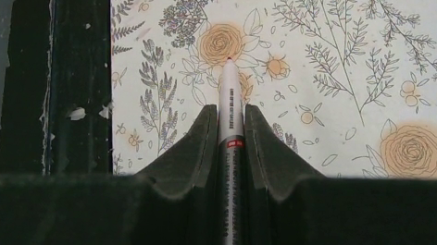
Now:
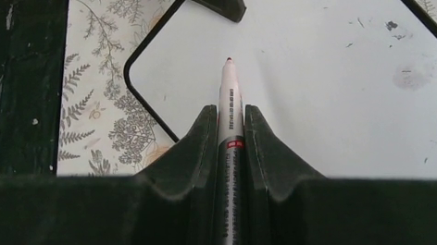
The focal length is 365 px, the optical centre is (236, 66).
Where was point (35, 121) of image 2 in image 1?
[88, 25]
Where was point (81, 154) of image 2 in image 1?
[134, 46]
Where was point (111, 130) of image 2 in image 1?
[161, 18]
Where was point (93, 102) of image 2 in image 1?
out of view
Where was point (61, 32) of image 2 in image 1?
out of view
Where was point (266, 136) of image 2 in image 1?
on the gripper
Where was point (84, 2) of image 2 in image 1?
out of view
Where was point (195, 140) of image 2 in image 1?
on the gripper
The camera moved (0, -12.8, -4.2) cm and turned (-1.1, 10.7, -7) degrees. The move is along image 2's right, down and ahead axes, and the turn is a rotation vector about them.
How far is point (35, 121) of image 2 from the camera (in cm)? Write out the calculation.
Match in image 1: (88, 25)
Lens distortion: small
Without the rotation = (88, 25) rotated by (1.1, -10.7, 7) degrees = (8, -11)
Parallax in y = -11 - 121 = -132 px
Pixels from centre = -11 - 66 = -77 px
Depth = (focal length * move down - pixels from centre * move ahead) / parallax = (365 * (-12.8) - (-77) * (-4.2)) / (-132) = (-4672 - 323.4) / (-132) = -4995.4 / (-132) = 37.8 cm
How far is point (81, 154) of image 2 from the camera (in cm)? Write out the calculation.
Match in image 1: (134, 46)
Lens distortion: small
Without the rotation = (134, 46) rotated by (1.1, -10.7, 7) degrees = (59, 20)
Parallax in y = 20 - 154 = -134 px
Pixels from centre = 20 - 66 = -46 px
Depth = (focal length * move down - pixels from centre * move ahead) / parallax = (365 * (-12.8) - (-46) * (-4.2)) / (-134) = (-4672 - 193.2) / (-134) = -4865.2 / (-134) = 36.3 cm
